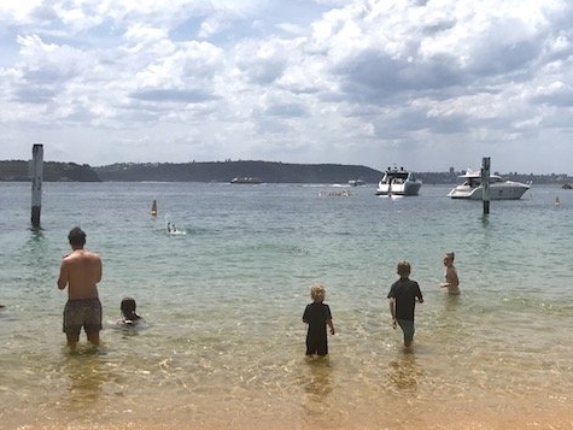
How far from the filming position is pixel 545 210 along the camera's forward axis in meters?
68.9

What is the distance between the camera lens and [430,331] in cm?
1211

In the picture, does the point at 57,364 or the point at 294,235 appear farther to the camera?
the point at 294,235

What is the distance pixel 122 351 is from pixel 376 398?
14.8 ft

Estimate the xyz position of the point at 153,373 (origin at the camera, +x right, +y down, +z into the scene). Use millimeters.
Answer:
(-1801, 2185, 9701)

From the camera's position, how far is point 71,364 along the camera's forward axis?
10217mm

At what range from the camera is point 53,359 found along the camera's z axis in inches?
414

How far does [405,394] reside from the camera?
851 cm

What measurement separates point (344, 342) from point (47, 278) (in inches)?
460

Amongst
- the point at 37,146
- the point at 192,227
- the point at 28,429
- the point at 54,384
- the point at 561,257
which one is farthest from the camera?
the point at 192,227

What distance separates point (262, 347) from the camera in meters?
11.2

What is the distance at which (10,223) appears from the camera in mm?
45555

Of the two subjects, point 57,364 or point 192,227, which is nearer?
point 57,364

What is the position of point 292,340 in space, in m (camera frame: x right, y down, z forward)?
(0.11, 2.10, 11.61)

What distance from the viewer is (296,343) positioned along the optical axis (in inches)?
445

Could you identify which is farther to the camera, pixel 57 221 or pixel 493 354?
pixel 57 221

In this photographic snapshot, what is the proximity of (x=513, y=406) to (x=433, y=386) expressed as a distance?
117 cm

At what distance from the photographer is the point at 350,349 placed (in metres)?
10.8

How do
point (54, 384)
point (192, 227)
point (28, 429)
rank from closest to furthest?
1. point (28, 429)
2. point (54, 384)
3. point (192, 227)

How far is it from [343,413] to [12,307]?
9.78m

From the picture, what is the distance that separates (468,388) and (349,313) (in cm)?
538

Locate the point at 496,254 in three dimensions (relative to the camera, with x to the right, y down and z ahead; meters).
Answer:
(8.07, 1.54, 26.12)

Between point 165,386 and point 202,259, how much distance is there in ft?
51.0
